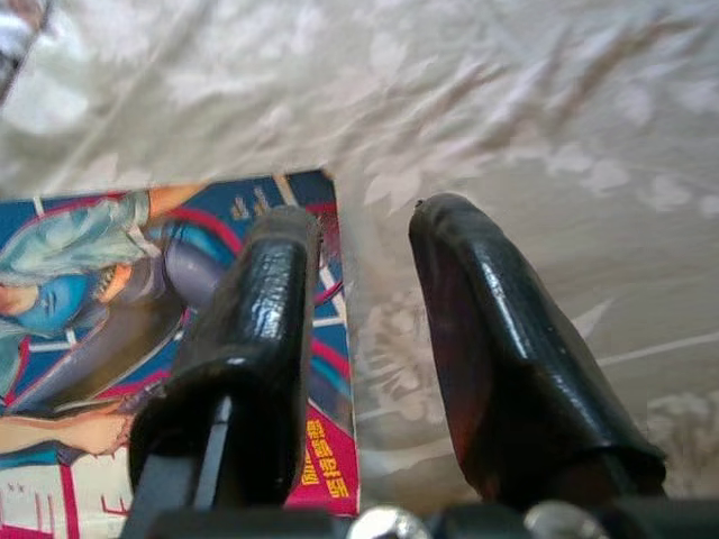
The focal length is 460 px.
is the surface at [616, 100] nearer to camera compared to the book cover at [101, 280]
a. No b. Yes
a
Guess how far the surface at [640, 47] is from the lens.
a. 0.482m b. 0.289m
b
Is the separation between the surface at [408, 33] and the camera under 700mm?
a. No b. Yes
b
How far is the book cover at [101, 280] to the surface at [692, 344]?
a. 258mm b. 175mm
a
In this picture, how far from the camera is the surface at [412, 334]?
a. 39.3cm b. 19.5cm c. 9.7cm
b
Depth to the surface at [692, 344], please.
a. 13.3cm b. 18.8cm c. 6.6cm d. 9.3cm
b
